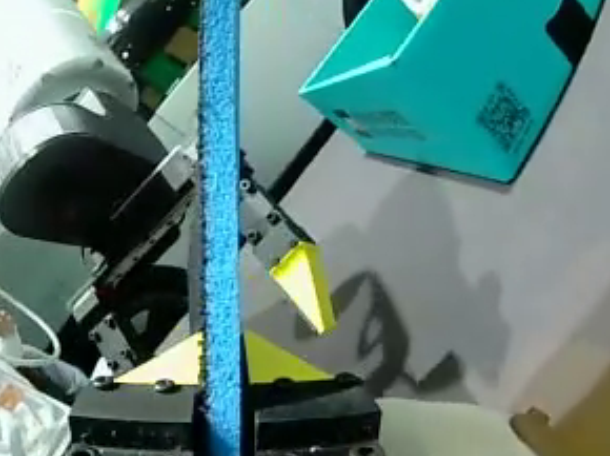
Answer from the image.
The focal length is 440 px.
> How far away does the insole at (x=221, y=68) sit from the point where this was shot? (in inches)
2.9 inches
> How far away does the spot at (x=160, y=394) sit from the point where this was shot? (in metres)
0.084 metres
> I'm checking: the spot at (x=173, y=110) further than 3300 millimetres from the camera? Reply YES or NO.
NO
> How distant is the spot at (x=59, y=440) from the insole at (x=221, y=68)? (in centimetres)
141.8 centimetres
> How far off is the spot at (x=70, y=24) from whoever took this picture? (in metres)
0.251 metres
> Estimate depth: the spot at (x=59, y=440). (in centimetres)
109.7 centimetres
